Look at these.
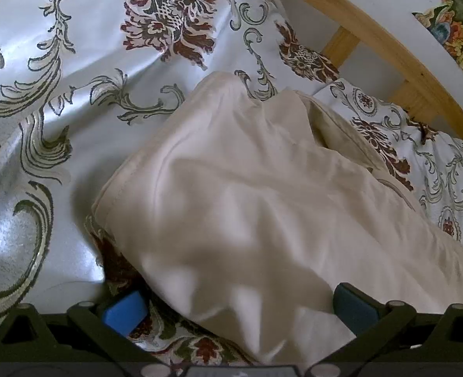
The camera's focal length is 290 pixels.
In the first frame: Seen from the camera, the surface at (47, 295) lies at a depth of 10.2 centimetres.
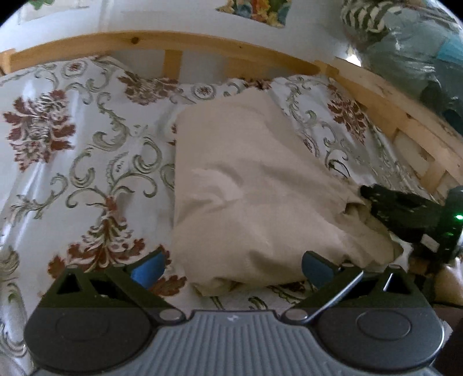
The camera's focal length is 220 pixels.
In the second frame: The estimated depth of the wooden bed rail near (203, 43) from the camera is 45.0 centimetres.
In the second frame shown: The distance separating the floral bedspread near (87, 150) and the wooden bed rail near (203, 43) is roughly 40.3 centimetres.
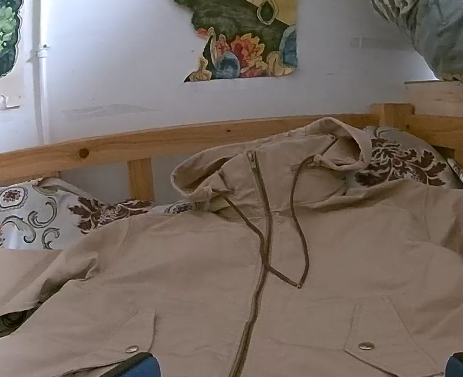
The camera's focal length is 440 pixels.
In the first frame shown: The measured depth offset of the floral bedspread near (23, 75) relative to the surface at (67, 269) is 3.2 centimetres.
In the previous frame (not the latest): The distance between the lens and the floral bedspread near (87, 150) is 27.5 centimetres.
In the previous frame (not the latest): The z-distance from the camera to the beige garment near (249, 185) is 22.0 centimetres.
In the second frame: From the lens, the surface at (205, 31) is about 46.3 centimetres away.
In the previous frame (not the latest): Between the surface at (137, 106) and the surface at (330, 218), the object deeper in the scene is the surface at (137, 106).
